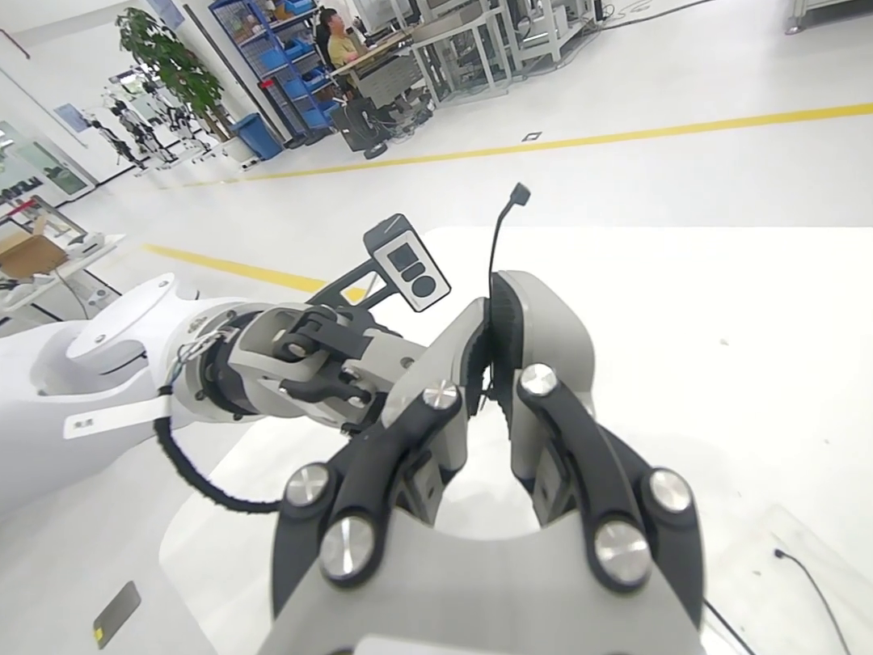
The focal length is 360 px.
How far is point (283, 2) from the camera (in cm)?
408.8
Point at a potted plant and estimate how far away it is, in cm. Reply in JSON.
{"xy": [146, 38], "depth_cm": 402.8}
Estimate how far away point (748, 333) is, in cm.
34.9
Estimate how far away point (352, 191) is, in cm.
310.9
